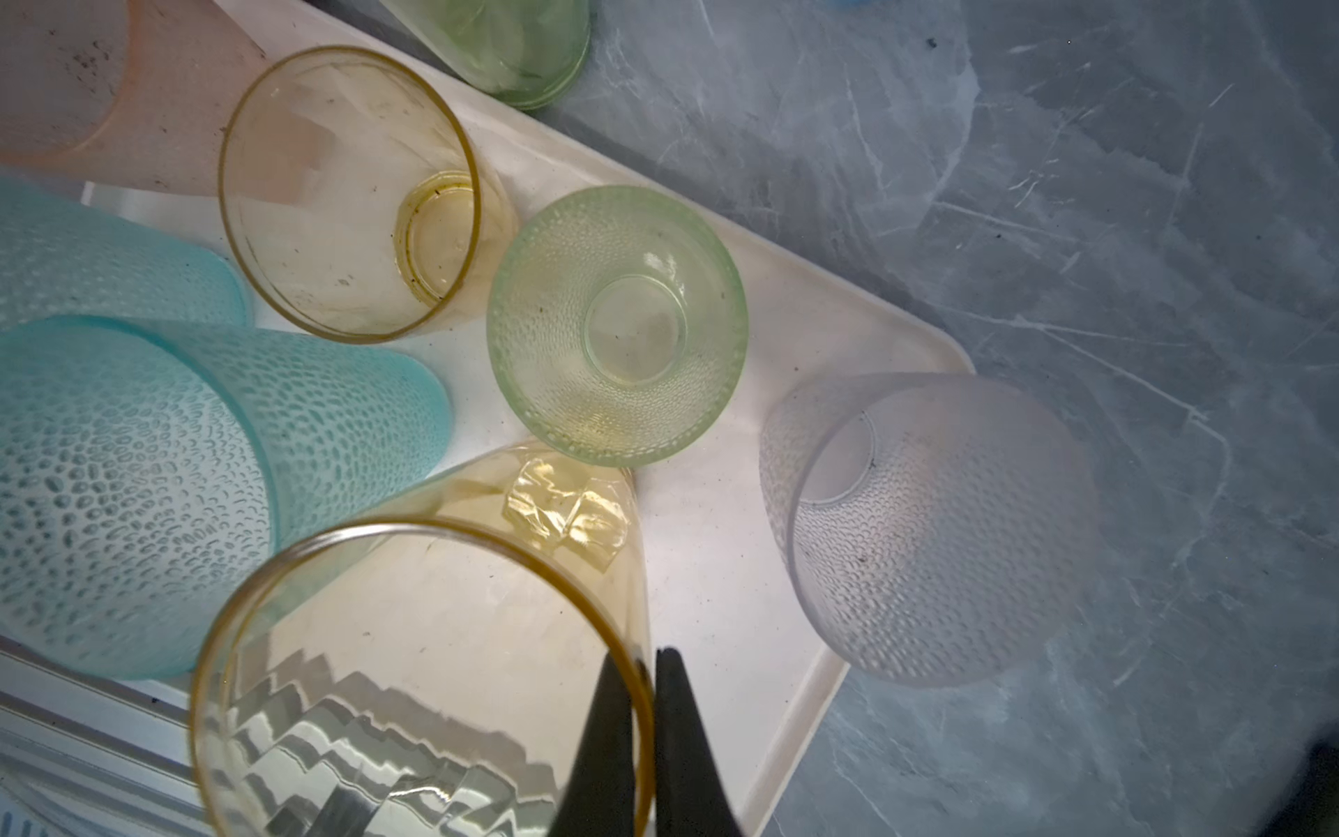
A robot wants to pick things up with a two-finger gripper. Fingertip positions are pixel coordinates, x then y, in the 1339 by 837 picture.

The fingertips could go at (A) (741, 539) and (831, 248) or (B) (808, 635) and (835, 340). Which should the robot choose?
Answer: B

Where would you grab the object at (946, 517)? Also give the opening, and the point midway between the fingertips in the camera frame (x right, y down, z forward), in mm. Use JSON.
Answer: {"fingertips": [[796, 619], [978, 368]], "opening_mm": 90, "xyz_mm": [70, 27, 144]}

